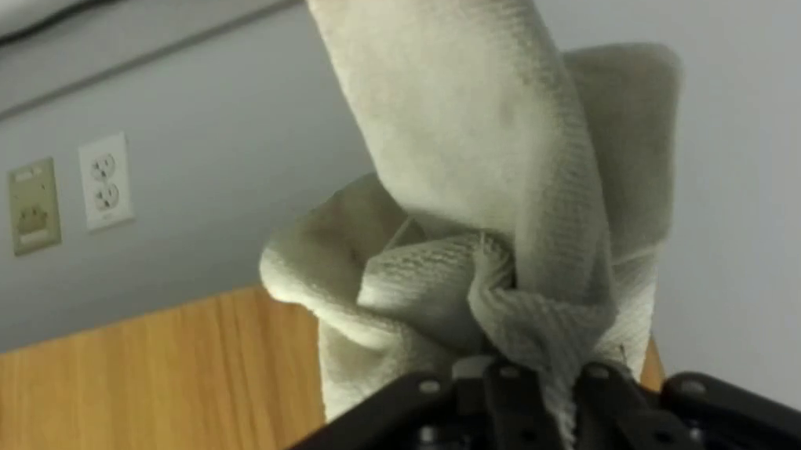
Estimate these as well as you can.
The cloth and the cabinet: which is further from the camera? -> the cabinet
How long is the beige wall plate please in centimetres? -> 11.8 centimetres
